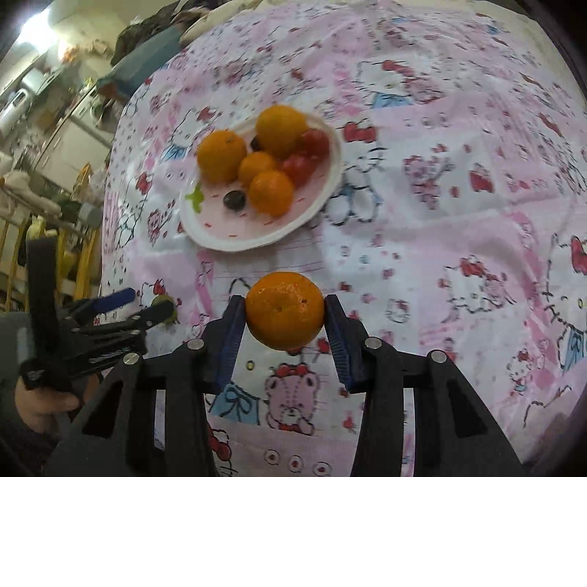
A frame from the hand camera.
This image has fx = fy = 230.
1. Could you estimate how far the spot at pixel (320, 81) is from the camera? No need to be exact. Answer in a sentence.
It's about 276 millimeters away.
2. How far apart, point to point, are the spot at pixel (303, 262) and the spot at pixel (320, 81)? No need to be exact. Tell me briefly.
278 millimeters
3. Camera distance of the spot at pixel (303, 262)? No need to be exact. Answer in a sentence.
It's 194 millimeters away.
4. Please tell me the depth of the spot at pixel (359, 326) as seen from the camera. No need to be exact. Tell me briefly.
Approximately 86 millimeters.
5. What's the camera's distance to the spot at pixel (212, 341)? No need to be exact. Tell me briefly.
Depth: 78 millimeters.
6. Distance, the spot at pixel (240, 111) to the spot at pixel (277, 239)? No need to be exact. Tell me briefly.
~238 millimeters
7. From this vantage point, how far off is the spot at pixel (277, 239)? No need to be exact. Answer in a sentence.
It's 181 millimeters away.
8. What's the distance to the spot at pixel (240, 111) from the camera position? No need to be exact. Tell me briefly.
Roughly 298 millimeters.
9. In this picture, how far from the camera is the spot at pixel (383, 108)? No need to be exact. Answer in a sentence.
It's roughly 212 millimeters from the lens.
